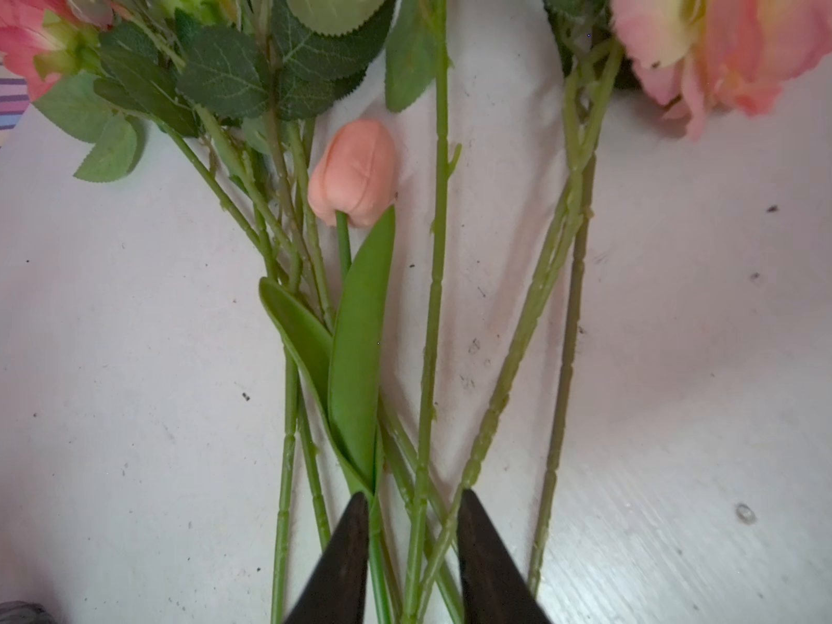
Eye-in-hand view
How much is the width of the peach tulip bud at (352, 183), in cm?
3.3 cm or so.
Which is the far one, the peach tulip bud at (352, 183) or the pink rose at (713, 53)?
The peach tulip bud is more distant.
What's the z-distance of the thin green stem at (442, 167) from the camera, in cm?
Its depth is about 15.1 cm.
